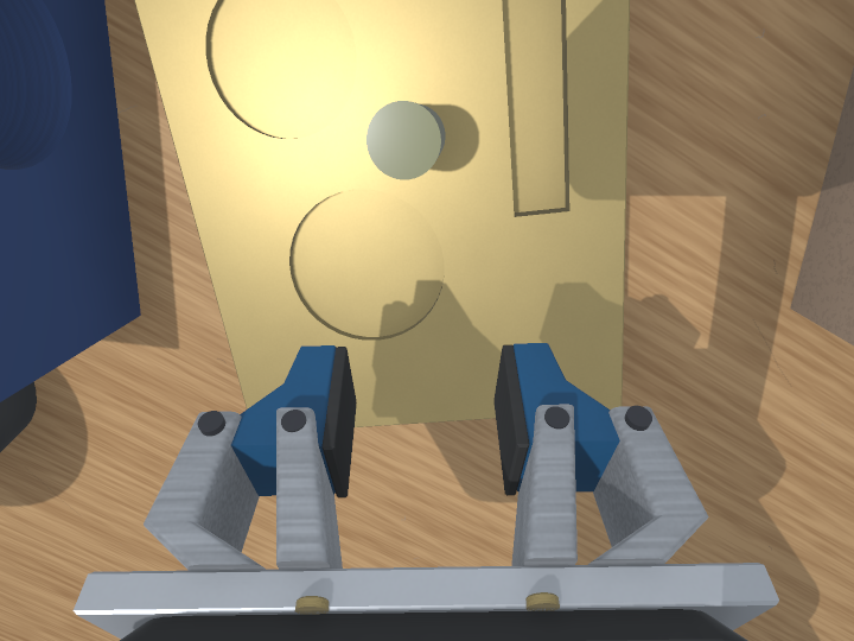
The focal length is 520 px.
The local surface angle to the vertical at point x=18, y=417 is 9 deg.
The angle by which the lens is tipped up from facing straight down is 22 deg.
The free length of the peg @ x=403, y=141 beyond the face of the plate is 3 cm.
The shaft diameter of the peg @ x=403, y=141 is 2 cm.
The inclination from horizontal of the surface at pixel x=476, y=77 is 0 deg.
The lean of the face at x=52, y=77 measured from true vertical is 85 deg.
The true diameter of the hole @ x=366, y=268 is 5 cm.
